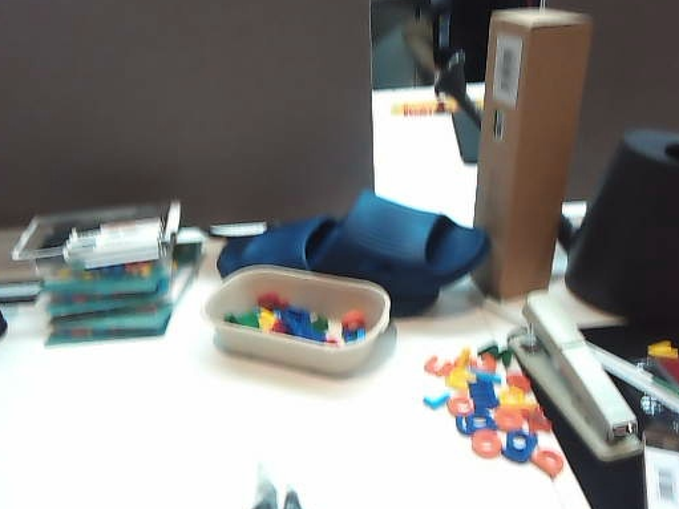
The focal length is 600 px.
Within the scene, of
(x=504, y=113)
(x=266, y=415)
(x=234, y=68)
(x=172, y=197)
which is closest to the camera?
(x=266, y=415)

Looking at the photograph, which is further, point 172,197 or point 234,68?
point 172,197

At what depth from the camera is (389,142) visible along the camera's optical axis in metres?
1.152

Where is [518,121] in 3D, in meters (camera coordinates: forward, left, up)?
(0.570, -0.167, 0.124)

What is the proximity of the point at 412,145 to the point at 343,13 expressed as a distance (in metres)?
0.465

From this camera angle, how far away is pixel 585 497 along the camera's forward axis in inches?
17.56

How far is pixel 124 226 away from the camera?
73.1 cm

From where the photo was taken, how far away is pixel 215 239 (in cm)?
84.4

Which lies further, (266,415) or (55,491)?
(266,415)

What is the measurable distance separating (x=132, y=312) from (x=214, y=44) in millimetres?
319

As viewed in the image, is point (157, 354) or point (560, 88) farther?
point (157, 354)

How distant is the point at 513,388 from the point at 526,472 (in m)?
0.091

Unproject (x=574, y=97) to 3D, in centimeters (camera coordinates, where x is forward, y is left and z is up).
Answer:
(57.2, -21.9, 14.6)

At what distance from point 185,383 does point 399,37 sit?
10.849ft

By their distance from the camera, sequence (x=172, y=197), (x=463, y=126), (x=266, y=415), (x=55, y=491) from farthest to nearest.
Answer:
1. (x=463, y=126)
2. (x=172, y=197)
3. (x=266, y=415)
4. (x=55, y=491)

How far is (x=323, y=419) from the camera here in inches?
20.92

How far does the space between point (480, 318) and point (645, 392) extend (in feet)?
0.575

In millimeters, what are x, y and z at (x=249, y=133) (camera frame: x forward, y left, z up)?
(756, 113, 151)

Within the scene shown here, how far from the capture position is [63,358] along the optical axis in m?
0.631

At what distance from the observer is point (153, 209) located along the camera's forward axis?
0.748 metres

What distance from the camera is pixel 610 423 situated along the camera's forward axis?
46.3 cm

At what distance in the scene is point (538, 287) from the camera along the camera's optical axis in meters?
0.680

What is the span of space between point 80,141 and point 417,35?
9.907 feet
